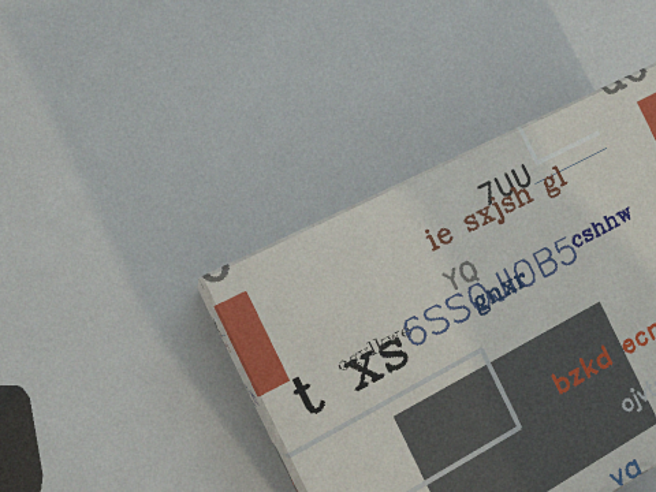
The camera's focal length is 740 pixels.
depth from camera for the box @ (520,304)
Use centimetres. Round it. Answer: 17 centimetres
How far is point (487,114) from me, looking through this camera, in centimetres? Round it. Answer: 22 centimetres
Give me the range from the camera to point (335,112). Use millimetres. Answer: 215 millimetres
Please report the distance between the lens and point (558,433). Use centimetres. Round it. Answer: 17 centimetres
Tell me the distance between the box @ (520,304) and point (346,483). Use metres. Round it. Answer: 0.06 metres
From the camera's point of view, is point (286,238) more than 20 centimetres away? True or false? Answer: false
